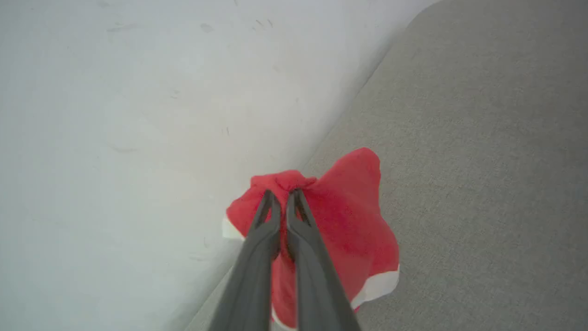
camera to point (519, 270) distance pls 24.0 cm
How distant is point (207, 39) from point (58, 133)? 21.0 cm
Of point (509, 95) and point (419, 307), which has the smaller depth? point (419, 307)
